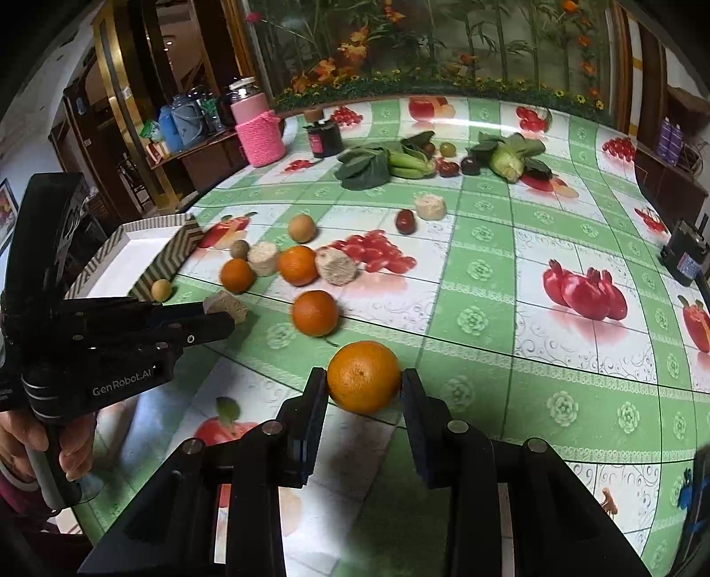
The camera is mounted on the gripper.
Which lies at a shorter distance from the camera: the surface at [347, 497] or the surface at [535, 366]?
surface at [347, 497]
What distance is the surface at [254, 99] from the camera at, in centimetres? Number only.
35.5
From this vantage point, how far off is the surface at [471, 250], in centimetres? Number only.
21.2
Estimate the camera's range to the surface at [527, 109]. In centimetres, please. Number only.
32.0
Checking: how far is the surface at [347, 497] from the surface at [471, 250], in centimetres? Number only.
19.9
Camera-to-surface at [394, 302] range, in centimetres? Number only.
19.0
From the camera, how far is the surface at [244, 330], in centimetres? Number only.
19.5
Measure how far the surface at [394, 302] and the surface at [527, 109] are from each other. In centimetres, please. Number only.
45.4
